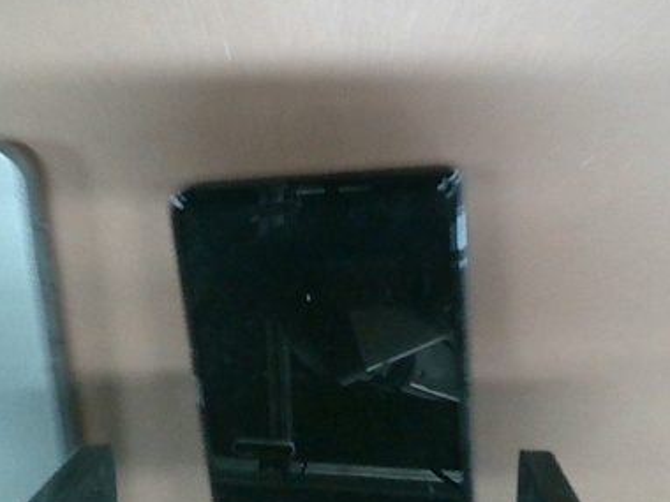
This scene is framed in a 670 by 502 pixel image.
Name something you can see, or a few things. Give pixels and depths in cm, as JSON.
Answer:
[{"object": "phone", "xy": [332, 393], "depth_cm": 17.4}]

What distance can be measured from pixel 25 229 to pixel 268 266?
6.6 centimetres

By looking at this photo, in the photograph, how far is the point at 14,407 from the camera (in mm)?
197

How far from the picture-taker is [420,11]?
0.535ft

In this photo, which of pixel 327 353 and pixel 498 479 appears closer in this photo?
pixel 327 353

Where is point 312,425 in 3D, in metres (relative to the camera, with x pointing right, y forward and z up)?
(-0.005, 0.177, -0.044)

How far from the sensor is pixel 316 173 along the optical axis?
17.7cm

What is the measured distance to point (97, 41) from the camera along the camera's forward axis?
0.171 m

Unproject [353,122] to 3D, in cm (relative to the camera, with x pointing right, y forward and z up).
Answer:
(0.5, 17.2, 3.3)

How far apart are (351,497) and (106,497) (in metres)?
0.063

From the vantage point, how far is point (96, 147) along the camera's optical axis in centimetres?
17.9

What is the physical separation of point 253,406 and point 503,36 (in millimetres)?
112

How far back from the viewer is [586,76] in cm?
16.4

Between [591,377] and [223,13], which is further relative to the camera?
[591,377]

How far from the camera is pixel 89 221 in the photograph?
0.606ft

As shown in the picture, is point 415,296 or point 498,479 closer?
point 415,296

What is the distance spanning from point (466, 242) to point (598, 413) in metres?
0.064

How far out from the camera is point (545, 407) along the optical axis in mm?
191
